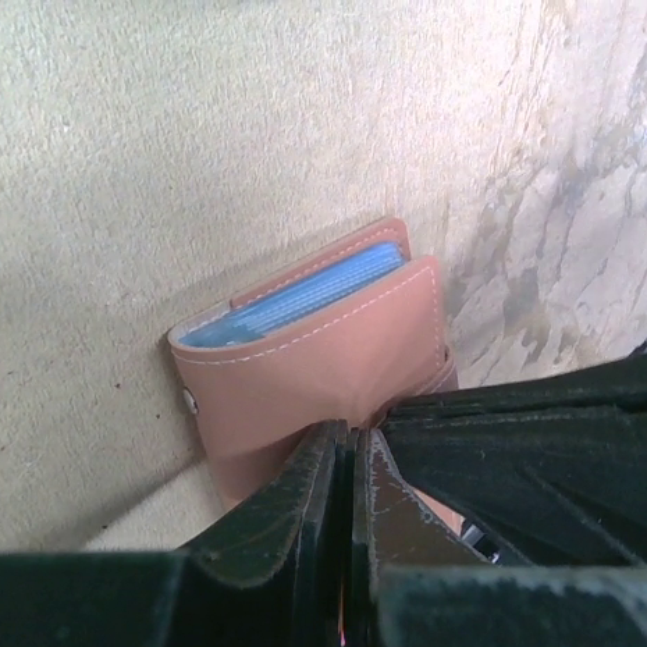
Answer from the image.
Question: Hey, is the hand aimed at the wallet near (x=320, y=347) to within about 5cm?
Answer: yes

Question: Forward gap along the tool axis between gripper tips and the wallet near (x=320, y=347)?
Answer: That'd be 0.9cm.

